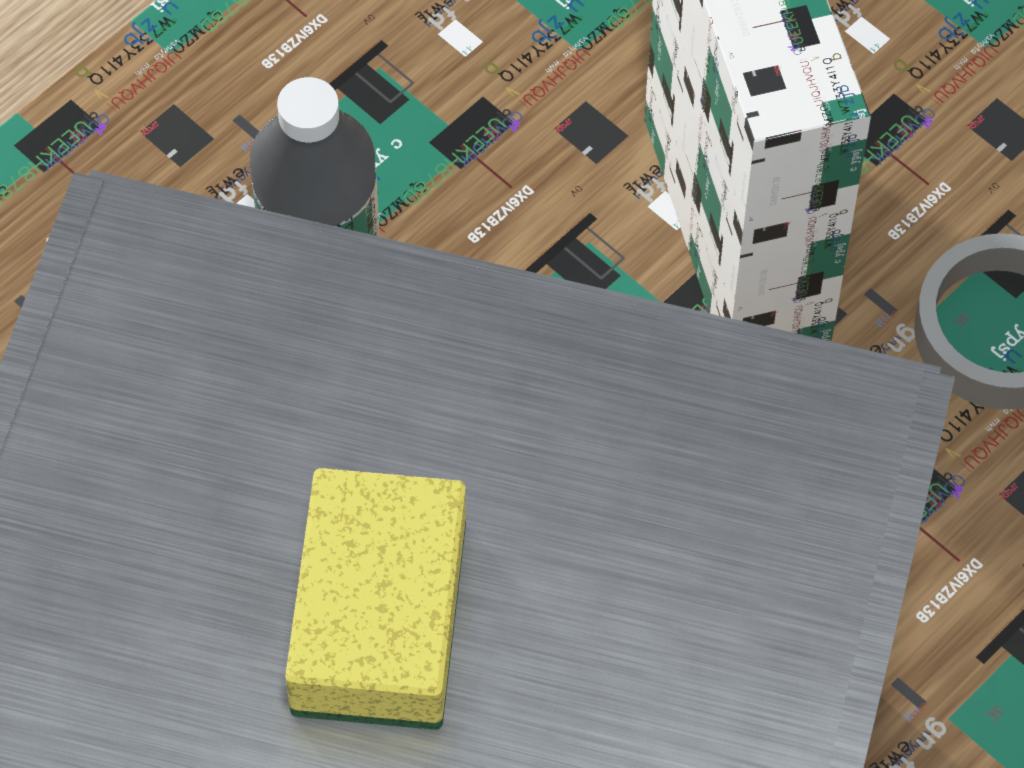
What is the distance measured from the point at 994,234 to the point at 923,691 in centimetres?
26.0

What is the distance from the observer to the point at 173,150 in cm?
192.2

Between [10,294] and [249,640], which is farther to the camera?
[10,294]

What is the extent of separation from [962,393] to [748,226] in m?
0.183

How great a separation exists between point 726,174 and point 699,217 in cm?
9.6

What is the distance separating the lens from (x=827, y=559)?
1.437 metres

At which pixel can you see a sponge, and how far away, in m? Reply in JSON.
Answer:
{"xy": [377, 599], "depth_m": 1.386}

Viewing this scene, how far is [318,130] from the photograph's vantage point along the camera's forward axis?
1.735 metres

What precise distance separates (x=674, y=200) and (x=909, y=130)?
0.461ft

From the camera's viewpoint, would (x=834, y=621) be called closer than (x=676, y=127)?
Yes

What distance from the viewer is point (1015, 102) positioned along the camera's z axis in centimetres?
194.0

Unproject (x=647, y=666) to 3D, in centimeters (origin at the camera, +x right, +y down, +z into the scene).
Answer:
(5.5, 11.4, 141.4)

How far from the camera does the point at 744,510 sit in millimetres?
1447

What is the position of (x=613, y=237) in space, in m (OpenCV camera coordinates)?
(0.055, -0.079, 1.897)

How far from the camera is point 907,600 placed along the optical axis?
1795mm

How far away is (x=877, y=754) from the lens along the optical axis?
1754 millimetres

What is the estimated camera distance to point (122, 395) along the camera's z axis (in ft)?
4.828

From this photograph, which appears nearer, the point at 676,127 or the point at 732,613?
the point at 732,613
